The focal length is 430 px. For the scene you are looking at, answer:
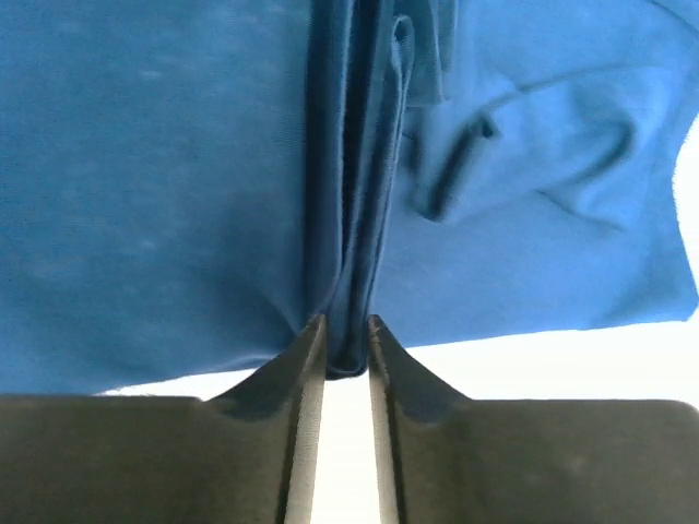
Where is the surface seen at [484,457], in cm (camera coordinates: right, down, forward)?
(1.1, 1.6, 3.6)

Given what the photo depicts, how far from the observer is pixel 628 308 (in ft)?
0.872

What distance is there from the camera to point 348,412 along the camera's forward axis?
0.206 m

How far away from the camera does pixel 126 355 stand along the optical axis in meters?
0.148

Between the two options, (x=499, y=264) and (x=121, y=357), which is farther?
(x=499, y=264)

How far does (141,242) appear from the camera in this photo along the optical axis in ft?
0.465

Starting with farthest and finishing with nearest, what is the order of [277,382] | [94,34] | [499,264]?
[499,264] → [94,34] → [277,382]

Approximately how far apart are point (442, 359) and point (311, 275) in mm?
101

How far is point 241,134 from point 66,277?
2.87 inches

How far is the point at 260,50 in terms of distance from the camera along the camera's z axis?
0.461ft

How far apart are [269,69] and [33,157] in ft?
0.251

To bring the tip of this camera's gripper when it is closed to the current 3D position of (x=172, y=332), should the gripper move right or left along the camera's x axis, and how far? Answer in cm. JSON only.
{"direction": "left", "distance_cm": 6.2}

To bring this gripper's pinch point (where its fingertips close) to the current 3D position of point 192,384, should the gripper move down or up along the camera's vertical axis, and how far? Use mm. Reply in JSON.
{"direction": "down", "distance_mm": 27}

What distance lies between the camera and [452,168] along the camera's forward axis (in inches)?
6.60

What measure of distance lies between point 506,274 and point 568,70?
0.102 metres

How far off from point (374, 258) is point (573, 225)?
0.136 metres

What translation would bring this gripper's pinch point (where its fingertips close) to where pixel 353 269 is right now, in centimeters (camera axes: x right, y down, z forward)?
(0.3, -1.8, 0.2)

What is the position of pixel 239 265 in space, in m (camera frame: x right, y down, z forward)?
(-0.040, 0.000, 0.157)

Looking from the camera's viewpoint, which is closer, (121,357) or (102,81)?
(102,81)

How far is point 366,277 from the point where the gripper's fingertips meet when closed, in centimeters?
1.7

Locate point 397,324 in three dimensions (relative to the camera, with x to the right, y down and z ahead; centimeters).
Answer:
(2.2, 2.7, 20.0)

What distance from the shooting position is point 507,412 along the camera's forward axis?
0.033 m

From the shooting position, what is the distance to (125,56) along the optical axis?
0.128 m

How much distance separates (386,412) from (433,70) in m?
0.109

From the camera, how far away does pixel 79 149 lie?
0.129 metres

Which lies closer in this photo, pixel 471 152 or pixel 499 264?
pixel 471 152

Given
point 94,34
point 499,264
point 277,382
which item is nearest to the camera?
point 277,382
